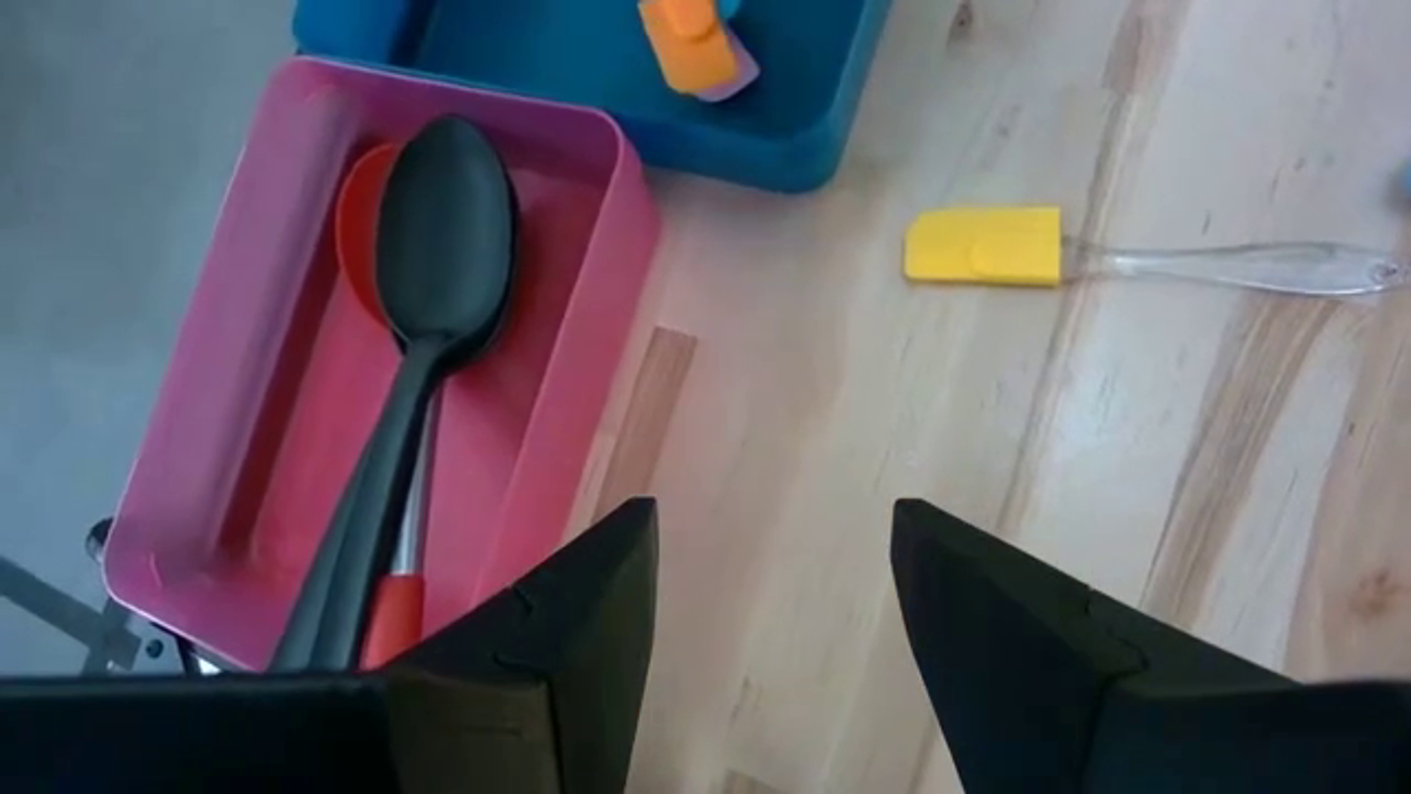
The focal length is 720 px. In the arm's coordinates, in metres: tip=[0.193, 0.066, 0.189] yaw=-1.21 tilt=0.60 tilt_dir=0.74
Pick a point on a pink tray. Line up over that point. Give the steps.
Pink tray: at (281, 360)
Spot straight below the gripper: (858, 543)
Offset right in the picture ~ -0.285 m
Offset up in the picture ~ 0.094 m
Picture right, in the arm's axes = (cos(yaw), sin(yaw)) = (cos(-1.21), sin(-1.21)) = (0.353, -0.936)
Picture up, in the arm's axes = (-sin(yaw), cos(yaw)) = (0.936, 0.353)
Move = offset right * picture right + offset up * picture up = -0.285 * (0.353, -0.936) + 0.094 * (0.936, 0.353) = (-0.013, 0.300) m
Goal = tip + move = (0.193, 0.066) + (-0.013, 0.300) = (0.180, 0.366) m
Distance to move = sqrt((-0.013)**2 + 0.300**2) = 0.300 m
Lined up already (within 0.02 m)? 0.300 >= 0.02, so no
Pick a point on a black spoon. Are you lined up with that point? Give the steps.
Black spoon: at (448, 199)
Spot straight below the gripper: (858, 543)
Offset right in the picture ~ -0.168 m
Offset up in the picture ~ 0.151 m
Picture right, in the arm's axes = (cos(yaw), sin(yaw)) = (cos(-1.21), sin(-1.21)) = (0.353, -0.936)
Picture up, in the arm's axes = (-sin(yaw), cos(yaw)) = (0.936, 0.353)
Move = offset right * picture right + offset up * picture up = -0.168 * (0.353, -0.936) + 0.151 * (0.936, 0.353) = (0.082, 0.211) m
Goal = tip + move = (0.193, 0.066) + (0.082, 0.211) = (0.275, 0.277) m
Distance to move = sqrt(0.082**2 + 0.211**2) = 0.226 m
Lined up (within 0.02 m)? 0.226 >= 0.02, so no
